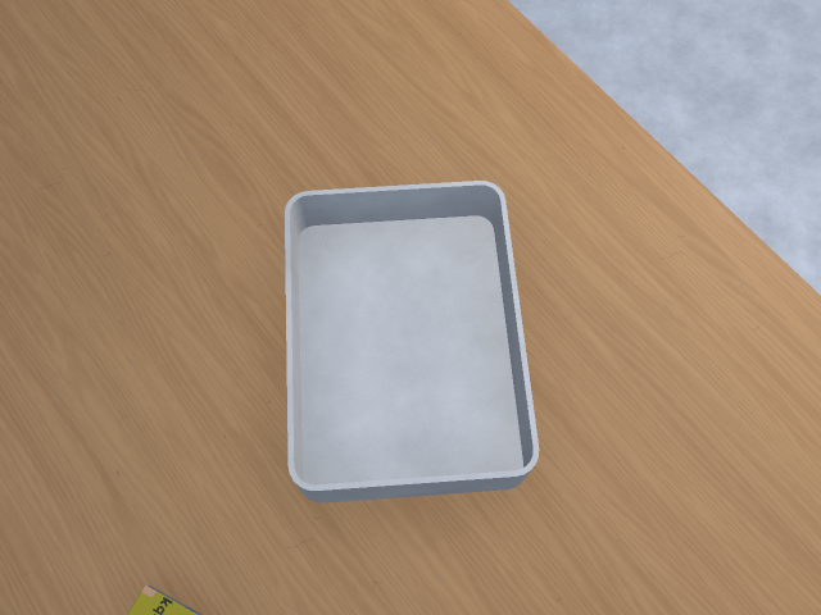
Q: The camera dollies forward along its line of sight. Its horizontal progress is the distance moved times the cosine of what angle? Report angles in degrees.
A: 68
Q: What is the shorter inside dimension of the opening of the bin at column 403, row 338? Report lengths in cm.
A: 12.5
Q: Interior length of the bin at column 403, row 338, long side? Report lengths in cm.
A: 17.2
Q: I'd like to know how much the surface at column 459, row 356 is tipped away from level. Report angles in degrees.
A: 0
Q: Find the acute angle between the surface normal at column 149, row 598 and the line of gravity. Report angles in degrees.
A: 1
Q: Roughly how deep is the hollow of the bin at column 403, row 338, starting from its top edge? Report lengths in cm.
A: 3.8
